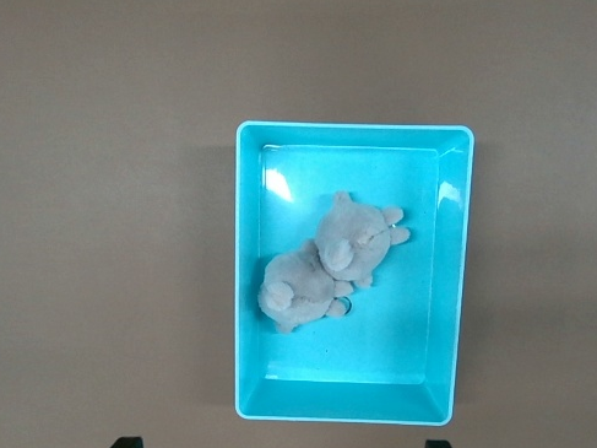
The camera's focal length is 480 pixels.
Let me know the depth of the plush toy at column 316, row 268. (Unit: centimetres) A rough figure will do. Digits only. 55
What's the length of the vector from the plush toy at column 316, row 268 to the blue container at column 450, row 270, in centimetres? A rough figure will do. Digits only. 15
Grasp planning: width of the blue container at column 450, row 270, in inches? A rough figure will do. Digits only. 10
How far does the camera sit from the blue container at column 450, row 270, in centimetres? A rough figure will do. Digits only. 54
